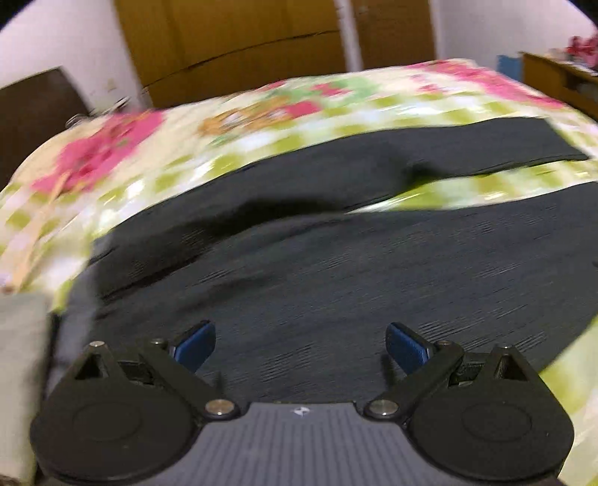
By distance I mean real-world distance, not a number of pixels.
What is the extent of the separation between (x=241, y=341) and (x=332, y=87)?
0.779 meters

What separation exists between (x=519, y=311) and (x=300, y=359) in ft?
0.528

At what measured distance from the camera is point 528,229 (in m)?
0.209

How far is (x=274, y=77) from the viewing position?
184.6 centimetres

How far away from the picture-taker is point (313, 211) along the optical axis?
247mm

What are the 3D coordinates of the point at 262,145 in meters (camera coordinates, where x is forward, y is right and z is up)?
(0.451, -0.062, 0.201)

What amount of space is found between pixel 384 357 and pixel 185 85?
2.375 metres

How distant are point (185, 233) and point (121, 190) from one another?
0.286 meters

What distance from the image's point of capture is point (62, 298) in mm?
273

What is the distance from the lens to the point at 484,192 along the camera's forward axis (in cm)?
25.3

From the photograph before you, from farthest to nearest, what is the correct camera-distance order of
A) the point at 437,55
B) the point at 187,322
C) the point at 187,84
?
the point at 437,55 → the point at 187,84 → the point at 187,322

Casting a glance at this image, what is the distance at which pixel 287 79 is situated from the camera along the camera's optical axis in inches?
73.34

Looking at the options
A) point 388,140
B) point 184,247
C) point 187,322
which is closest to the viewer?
point 187,322

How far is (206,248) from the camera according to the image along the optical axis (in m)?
0.241

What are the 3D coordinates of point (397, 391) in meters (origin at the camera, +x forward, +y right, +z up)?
(0.066, 0.026, -0.035)

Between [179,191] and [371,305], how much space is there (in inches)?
13.56

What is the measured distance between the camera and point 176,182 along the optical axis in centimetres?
42.0

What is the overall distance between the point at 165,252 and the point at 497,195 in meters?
0.353

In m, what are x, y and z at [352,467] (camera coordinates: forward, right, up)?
(0.042, 0.010, -0.039)

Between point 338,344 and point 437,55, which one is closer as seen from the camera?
point 338,344

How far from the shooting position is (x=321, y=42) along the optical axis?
1.681m

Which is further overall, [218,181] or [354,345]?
[218,181]

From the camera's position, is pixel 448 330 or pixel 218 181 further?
pixel 218 181
